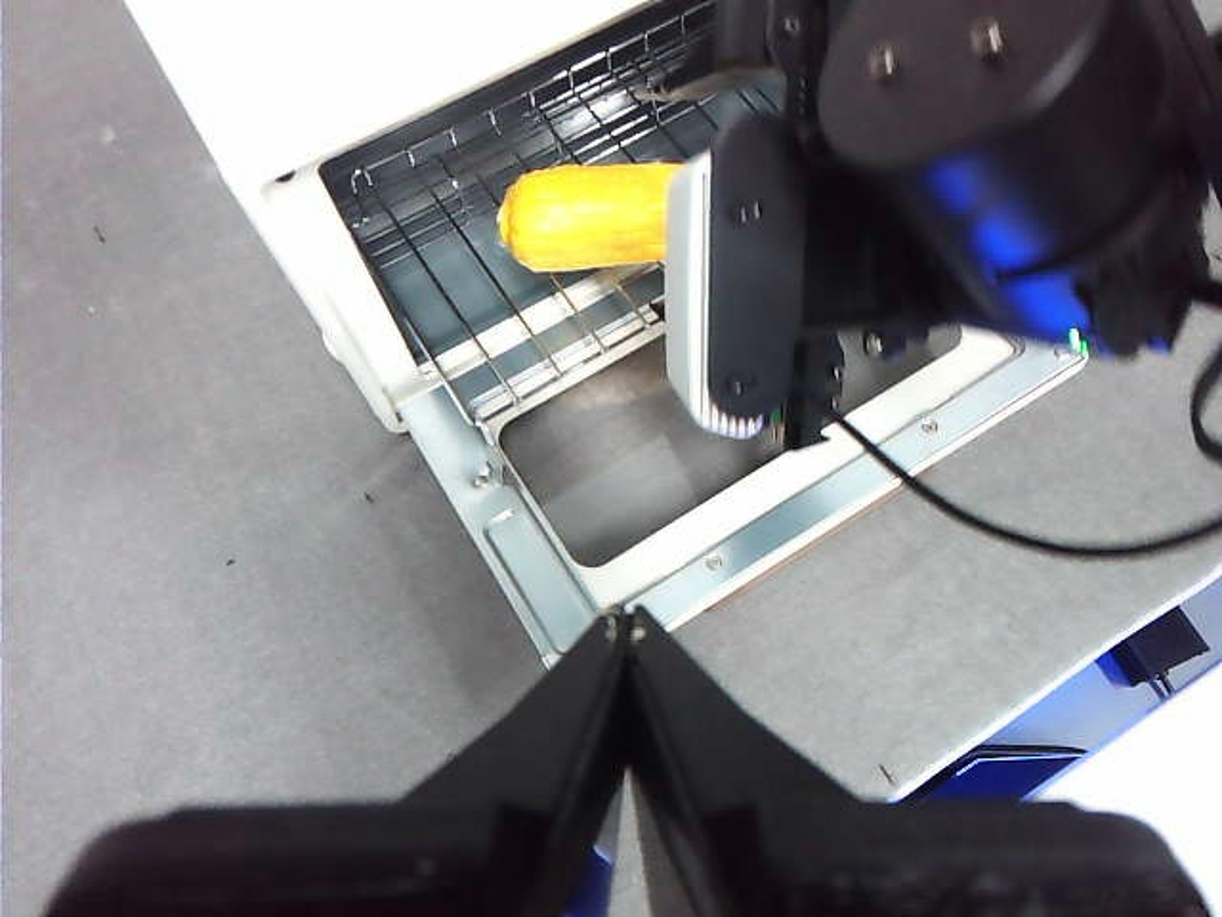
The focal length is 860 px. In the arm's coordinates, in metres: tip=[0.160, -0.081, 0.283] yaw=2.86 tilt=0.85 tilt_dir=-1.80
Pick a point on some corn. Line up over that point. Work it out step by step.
Corn: pixel (569, 218)
Spot straight below the gripper: (673, 839)
Offset right in the image ≈ -0.034 m
Offset up in the image ≈ 0.230 m
Image right, in the arm's axes = (cos(yaw), sin(yaw)) = (cos(2.86), sin(2.86)) = (-0.961, 0.278)
Image up, in the arm's axes = (-sin(yaw), cos(yaw)) = (-0.278, -0.961)
Move = offset right × image right + offset up × image up = -0.034 × (-0.961, 0.278) + 0.230 × (-0.278, -0.961) = (-0.031, -0.230) m
Target = tip + move = (0.160, -0.081) + (-0.031, -0.230) = (0.129, -0.311) m
Distance to move = √((-0.031)² + (-0.230)²) = 0.232 m
Lined up before the move (within 0.02 m)? 0.232 ≥ 0.02, so no
